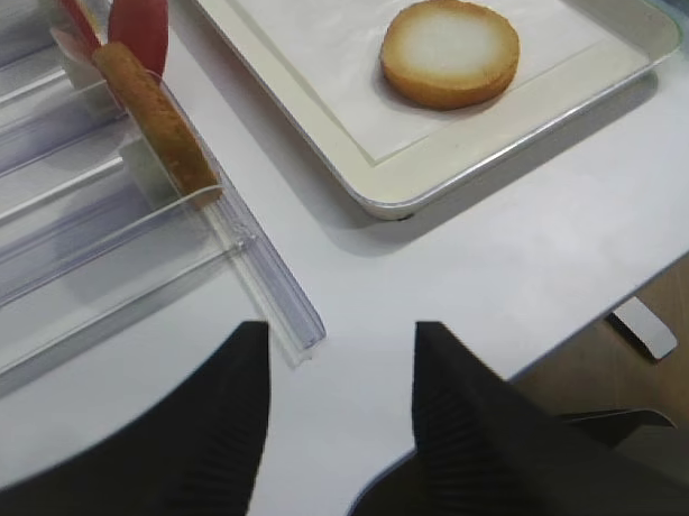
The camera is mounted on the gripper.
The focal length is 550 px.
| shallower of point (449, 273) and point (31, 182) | Point (449, 273). |
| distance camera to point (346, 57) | 0.40 meters. |
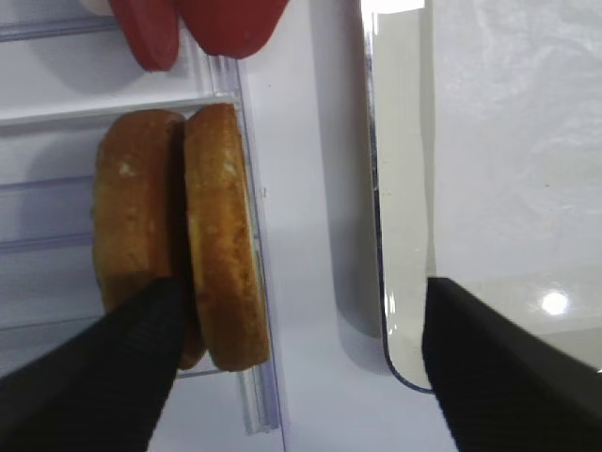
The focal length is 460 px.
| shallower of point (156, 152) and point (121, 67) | Point (156, 152). |
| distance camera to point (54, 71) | 0.21 meters. |
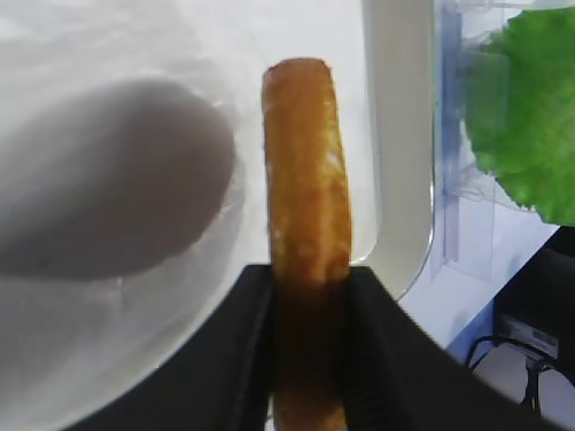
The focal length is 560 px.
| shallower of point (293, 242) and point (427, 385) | Point (427, 385). |
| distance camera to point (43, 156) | 0.16 meters. |
